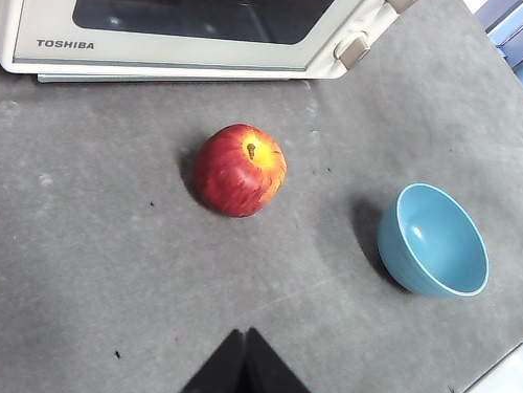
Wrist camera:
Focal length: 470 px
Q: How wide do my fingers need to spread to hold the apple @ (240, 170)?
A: 7.8 centimetres
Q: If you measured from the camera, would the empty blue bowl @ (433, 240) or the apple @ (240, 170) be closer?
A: the apple
